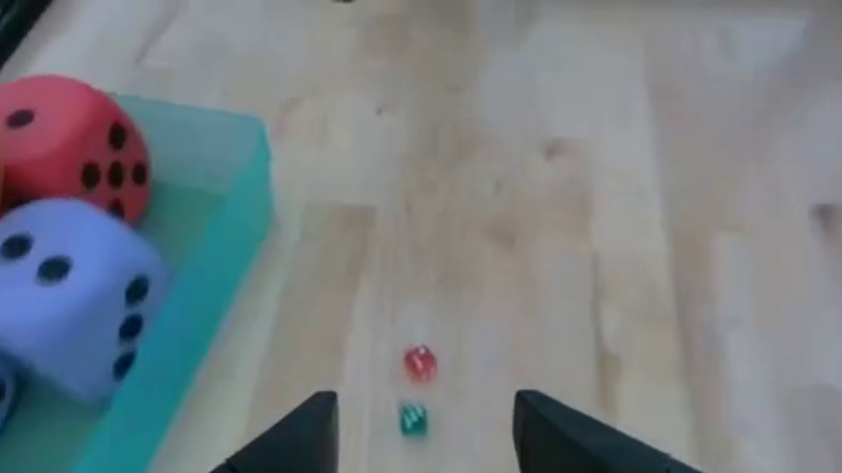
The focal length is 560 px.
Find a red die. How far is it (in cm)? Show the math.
Location: (76, 156)
Edges: (3, 136), (146, 156)
Span in the image = √((146 - 3)² + (156 - 136)²) = 144 px
Actual span ≈ 7.8 cm
Distance = focal length · actual span / span in the image = 560 · 7.8 / 144 = 30.3 cm
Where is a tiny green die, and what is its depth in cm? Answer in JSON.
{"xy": [410, 412], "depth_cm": 28.9}
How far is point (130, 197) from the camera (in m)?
0.34
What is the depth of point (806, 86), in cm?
39.4
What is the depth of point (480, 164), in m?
0.37
